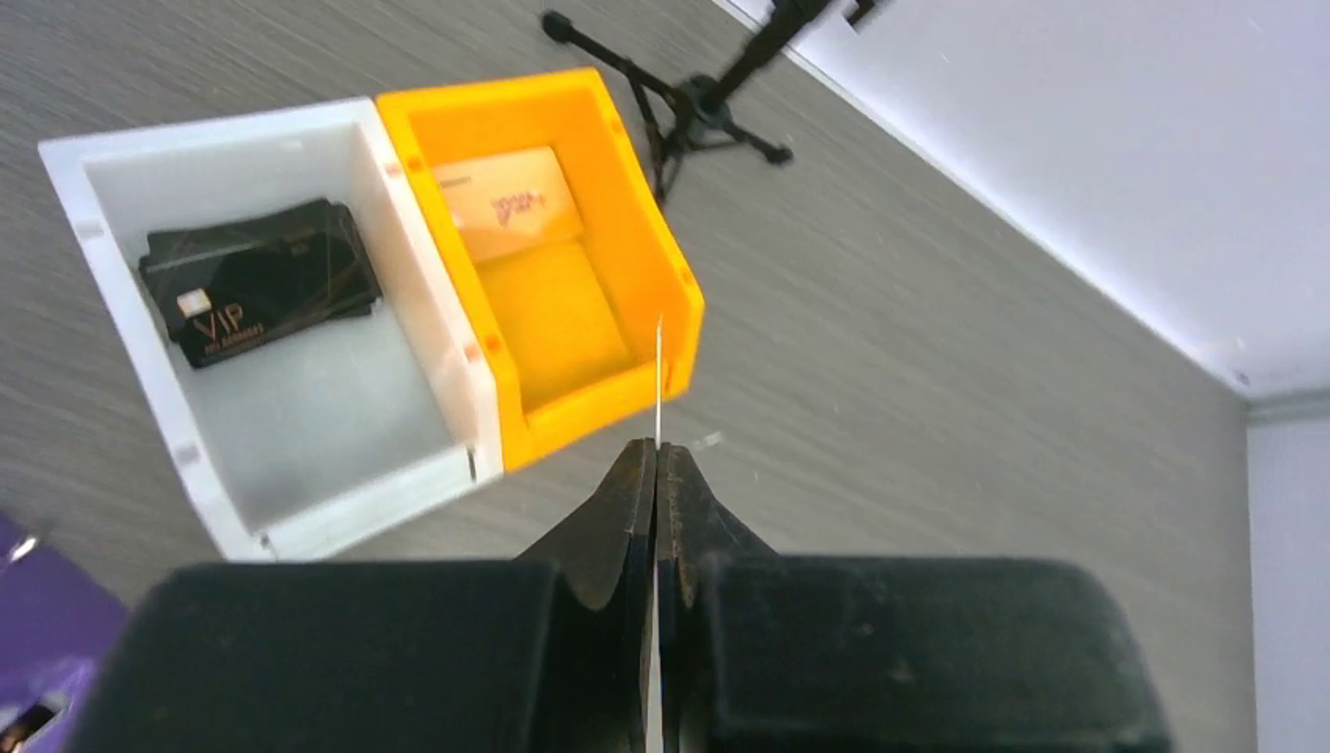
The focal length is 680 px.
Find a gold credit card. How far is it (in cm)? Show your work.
Location: (505, 189)
Edge pixels: (496, 155), (520, 249)
Size in pixels = √((520 - 496)² + (249 - 155)²) = 97 px
Real size ≈ 5.6 cm
Distance from the camera = focal length × real size / size in pixels = 680 × 5.6 / 97 = 39.3 cm
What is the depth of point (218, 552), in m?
0.302
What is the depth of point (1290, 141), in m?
0.509
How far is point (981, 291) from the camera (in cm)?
60.3
